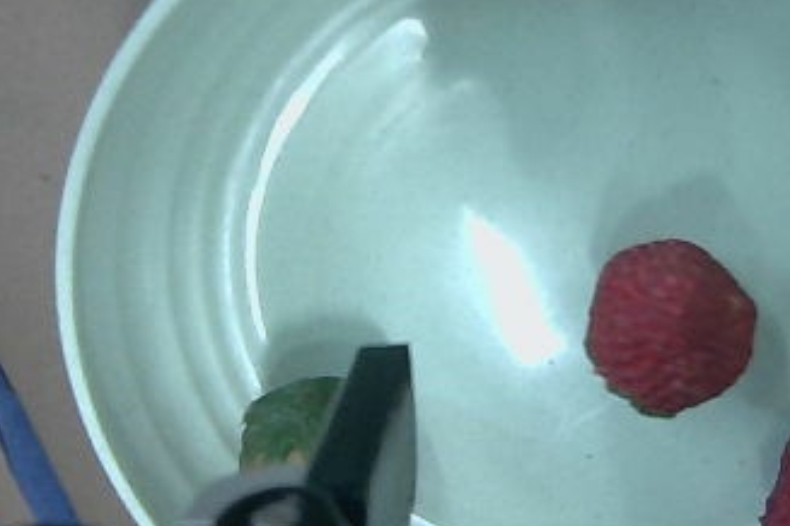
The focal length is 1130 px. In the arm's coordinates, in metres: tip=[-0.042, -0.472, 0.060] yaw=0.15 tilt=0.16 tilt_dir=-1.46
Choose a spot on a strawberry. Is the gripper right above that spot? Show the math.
Strawberry: at (672, 324)
Going straight down, the gripper lands at: (628, 210)
Offset right in the picture ~ 0.008 m
Offset up in the picture ~ -0.018 m
Picture right, in the arm's axes = (cos(yaw), sin(yaw)) = (cos(0.15), sin(0.15)) = (0.989, 0.149)
Picture up, in the arm's axes = (-sin(yaw), cos(yaw)) = (-0.149, 0.989)
Move = offset right * picture right + offset up * picture up = 0.008 * (0.989, 0.149) + (-0.018) * (-0.149, 0.989) = (0.011, -0.017) m
New position = tip + move = (-0.042, -0.472) + (0.011, -0.017) = (-0.031, -0.489) m
Length of the move = sqrt(0.011**2 + (-0.017)**2) = 0.02025 m
Lined up (within 0.02 m)? 0.02025 >= 0.02, so no
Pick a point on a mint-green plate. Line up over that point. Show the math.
Mint-green plate: at (532, 37)
Going straight down, the gripper lands at: (628, 210)
Offset right in the picture ~ -0.018 m
Offset up in the picture ~ 0.036 m
Picture right, in the arm's axes = (cos(yaw), sin(yaw)) = (cos(0.15), sin(0.15)) = (0.989, 0.149)
Picture up, in the arm's axes = (-sin(yaw), cos(yaw)) = (-0.149, 0.989)
Move = offset right * picture right + offset up * picture up = -0.018 * (0.989, 0.149) + 0.036 * (-0.149, 0.989) = (-0.023, 0.033) m
New position = tip + move = (-0.042, -0.472) + (-0.023, 0.033) = (-0.065, -0.439) m
Length of the move = sqrt((-0.023)**2 + 0.033**2) = 0.040 m
Lined up before moving (within 0.02 m)? 0.040 >= 0.02, so no
